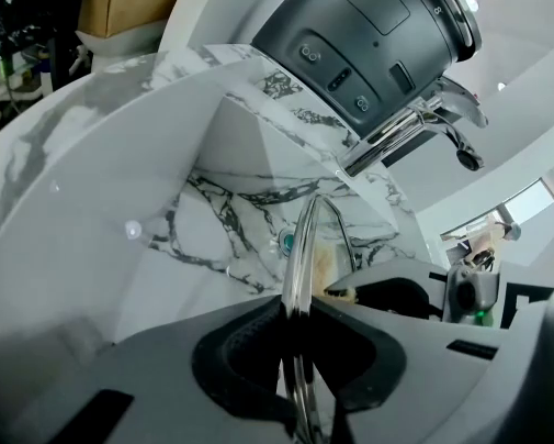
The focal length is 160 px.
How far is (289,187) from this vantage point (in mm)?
239

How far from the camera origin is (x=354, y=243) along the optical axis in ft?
1.148

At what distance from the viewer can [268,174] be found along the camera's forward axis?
22.5 centimetres

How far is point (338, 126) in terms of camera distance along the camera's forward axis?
22.4 cm

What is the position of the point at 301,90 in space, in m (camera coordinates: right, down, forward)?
(0.030, -0.182, 0.190)

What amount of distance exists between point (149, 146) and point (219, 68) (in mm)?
73

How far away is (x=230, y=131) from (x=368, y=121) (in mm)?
556

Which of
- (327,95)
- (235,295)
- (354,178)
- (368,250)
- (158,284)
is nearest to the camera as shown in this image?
(158,284)

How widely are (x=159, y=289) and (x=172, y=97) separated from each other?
174 mm

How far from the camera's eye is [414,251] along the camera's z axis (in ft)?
0.873

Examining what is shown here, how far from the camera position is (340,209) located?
26.3cm

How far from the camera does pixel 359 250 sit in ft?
1.219

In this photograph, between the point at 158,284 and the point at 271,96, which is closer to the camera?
the point at 158,284

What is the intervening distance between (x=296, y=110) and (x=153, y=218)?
0.237 meters

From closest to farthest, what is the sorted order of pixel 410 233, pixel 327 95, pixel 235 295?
pixel 235 295
pixel 410 233
pixel 327 95

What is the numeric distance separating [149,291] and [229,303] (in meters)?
0.090

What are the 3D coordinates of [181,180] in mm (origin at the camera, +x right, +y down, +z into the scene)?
(-125, -52, 198)

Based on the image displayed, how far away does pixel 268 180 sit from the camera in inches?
9.21

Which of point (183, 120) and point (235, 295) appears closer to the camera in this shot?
point (183, 120)

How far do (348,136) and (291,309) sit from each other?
0.259 m

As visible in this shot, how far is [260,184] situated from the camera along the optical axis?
242mm

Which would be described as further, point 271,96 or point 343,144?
point 343,144

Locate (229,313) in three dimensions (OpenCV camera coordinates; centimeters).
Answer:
(-2.5, 4.8, 8.0)
